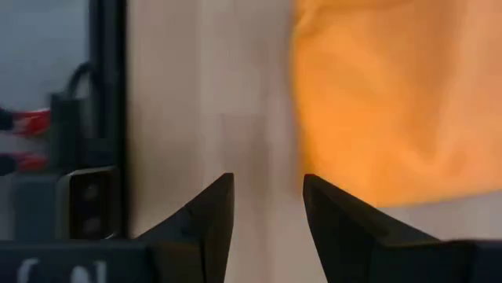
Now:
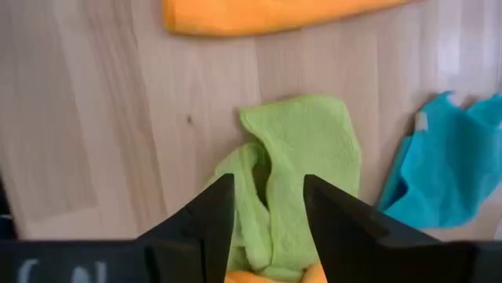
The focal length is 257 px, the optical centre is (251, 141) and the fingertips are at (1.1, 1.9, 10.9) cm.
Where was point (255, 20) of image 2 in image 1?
[412, 194]
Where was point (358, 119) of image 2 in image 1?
out of view
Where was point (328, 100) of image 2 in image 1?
out of view
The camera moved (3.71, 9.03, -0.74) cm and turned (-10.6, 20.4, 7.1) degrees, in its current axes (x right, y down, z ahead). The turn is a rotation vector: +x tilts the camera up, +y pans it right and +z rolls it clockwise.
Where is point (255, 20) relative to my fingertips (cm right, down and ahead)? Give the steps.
Same point in image 1: (412, 194)
Lens distortion: small
Corrected for the turn = (412, 194) rotated by (10.6, -20.4, -7.1) degrees = (304, 130)
Disparity in y = 130 - 20 = 110 px
Pixels from centre = 130 - 141 = -11 px
Depth = (focal length · move down - pixels from centre · move ahead) / disparity = (257 · 9.03 - (-11) · (-0.74)) / 110 = (2320.71 - 8.14) / 110 = 2312.57 / 110 = 21.0 cm
Right of the camera = (x - centre x) · depth / focal length = (255 - 251) · 21.0 / 257 = 0.3 cm
Down from the camera = (y - centre y) · depth / focal length = (20 - 141) · 21.0 / 257 = -9.9 cm
From the fingertips = (right, down, depth) - fingertips = (0.3, -9.9, 21.0) - (1.1, 1.9, 10.9) = (-0.8, -11.8, 10.1) cm
Between the fingers? no
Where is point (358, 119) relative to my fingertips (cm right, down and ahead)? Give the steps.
Same point in image 1: out of view, so can't triangulate
Estimated depth ≈ 27.1 cm
Right of the camera = (x - centre x) · depth / focal length = (358 - 251) · 27.1 / 257 = 11.3 cm
Down from the camera = (y - centre y) · depth / focal length = (119 - 141) · 27.1 / 257 = -2.3 cm
From the fingertips = (right, down, depth) - fingertips = (11.3, -2.3, 27.1) - (1.1, 1.9, 10.9) = (10.2, -4.2, 16.2) cm
Between the fingers? no
